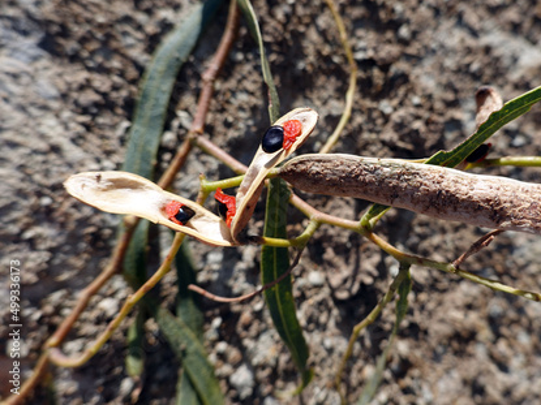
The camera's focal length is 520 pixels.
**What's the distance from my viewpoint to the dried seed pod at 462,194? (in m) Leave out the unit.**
0.110

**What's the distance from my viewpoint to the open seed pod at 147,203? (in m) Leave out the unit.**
0.124

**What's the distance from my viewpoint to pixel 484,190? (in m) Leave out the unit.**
0.110

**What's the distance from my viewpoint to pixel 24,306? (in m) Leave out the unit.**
0.155

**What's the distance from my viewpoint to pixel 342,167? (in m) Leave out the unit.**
0.111

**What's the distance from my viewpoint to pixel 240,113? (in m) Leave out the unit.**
0.184

